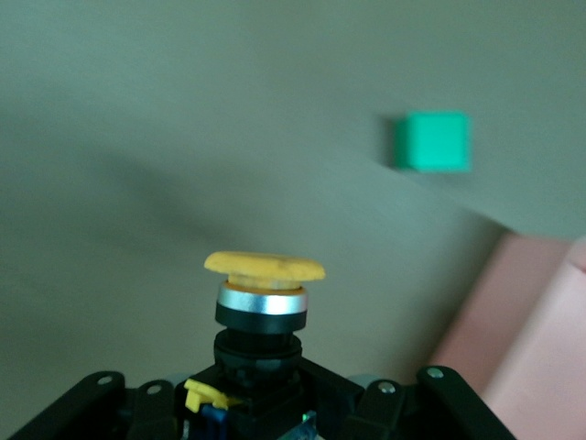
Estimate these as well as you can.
The surface at [272, 61] sits 340 mm from the camera.
The camera's distance to the surface at [37, 286] comes out to 362 mm.
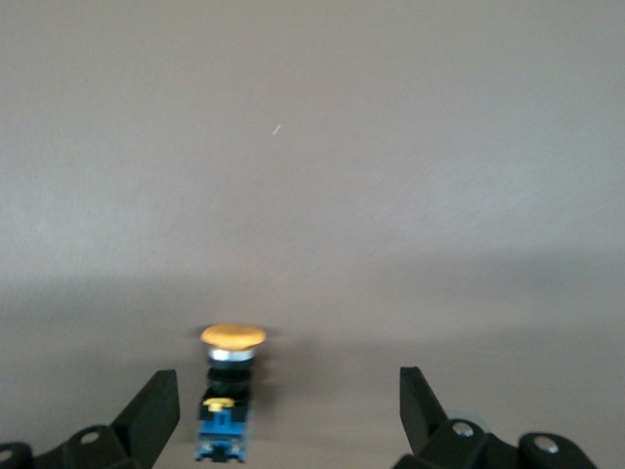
The surface at [98, 43] sits 252 mm from the camera.
The camera's distance to the surface at [467, 28] comes out to 267 mm.
